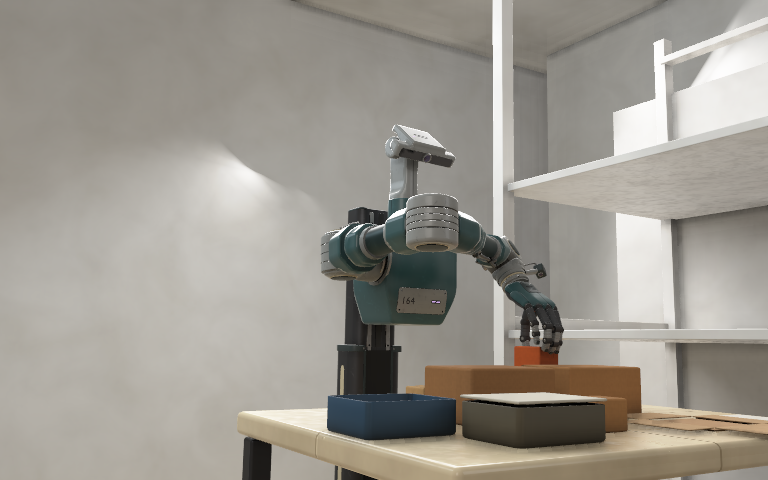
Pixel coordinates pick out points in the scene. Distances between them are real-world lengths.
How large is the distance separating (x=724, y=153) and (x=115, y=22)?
103.25 inches

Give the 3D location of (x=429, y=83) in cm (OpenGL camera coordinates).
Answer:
(26.7, 91.8, -417.5)

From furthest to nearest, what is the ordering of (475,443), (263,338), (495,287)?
(263,338), (495,287), (475,443)

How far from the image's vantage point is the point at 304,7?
12.424ft

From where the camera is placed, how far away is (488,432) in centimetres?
92.4

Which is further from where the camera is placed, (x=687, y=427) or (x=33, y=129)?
(x=33, y=129)

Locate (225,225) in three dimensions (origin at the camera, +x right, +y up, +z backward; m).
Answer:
(-0.761, 0.070, -3.421)

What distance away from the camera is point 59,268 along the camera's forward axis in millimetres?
3014

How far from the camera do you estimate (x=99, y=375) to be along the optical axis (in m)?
3.05

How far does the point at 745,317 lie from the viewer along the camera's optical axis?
278.8 cm

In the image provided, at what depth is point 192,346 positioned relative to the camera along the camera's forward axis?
327.3 centimetres

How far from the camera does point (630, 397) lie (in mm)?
1331

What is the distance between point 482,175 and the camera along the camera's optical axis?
4311 mm

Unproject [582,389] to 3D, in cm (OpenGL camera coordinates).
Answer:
(35.3, -26.6, -126.7)

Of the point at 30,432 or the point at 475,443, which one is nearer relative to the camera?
the point at 475,443

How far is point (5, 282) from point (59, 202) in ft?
1.29

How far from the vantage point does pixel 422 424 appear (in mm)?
969

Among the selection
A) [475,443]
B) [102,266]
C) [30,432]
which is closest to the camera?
[475,443]

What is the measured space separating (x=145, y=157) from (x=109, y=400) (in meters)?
1.09

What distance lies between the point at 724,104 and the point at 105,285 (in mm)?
2736

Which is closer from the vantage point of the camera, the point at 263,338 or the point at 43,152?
the point at 43,152

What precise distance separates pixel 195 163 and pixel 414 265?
2039 mm

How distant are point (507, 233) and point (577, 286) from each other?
63.47 inches
